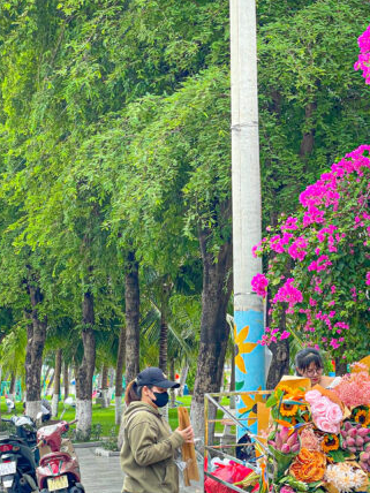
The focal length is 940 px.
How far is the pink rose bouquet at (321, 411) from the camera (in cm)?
492.6
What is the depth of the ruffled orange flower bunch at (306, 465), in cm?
490.6
